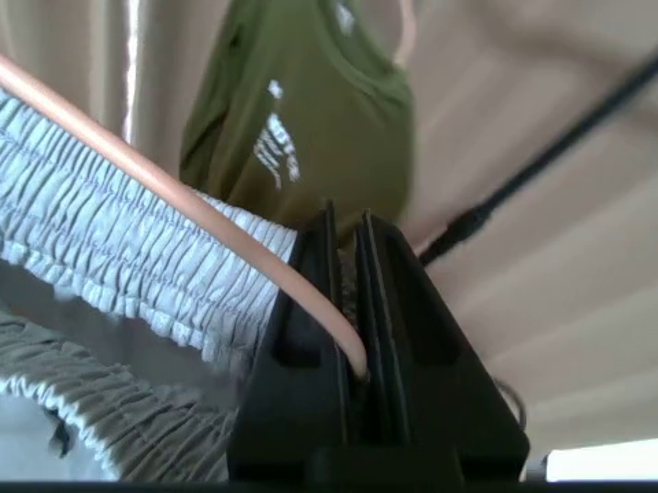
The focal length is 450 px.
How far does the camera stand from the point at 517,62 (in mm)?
505

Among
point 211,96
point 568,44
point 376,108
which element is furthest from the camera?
point 211,96

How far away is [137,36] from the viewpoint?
67.2cm

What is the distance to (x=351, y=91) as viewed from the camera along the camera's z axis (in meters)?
0.365

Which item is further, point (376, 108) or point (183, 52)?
point (183, 52)

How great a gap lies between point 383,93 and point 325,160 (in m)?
0.104

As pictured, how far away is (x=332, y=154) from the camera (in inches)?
15.96

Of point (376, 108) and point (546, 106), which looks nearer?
point (376, 108)

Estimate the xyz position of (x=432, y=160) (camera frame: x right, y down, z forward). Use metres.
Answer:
(0.153, -0.128, 0.660)

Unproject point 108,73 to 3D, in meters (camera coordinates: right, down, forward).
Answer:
(-0.386, -0.304, 0.752)

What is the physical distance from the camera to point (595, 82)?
0.508 metres

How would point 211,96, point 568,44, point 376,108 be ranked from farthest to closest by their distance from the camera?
point 211,96 → point 568,44 → point 376,108

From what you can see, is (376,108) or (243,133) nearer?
(376,108)

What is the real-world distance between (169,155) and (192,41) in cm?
26.3

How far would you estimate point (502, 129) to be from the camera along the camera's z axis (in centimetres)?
58.6

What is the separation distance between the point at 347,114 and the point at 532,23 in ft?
0.817

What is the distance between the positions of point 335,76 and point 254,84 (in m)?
0.201

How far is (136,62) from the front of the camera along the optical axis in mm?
716

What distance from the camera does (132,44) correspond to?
690mm

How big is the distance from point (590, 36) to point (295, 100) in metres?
0.320

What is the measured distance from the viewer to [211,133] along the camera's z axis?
74.8cm

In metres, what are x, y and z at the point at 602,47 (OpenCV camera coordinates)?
(0.293, -0.214, 0.476)

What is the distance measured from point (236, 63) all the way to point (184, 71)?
0.568 ft
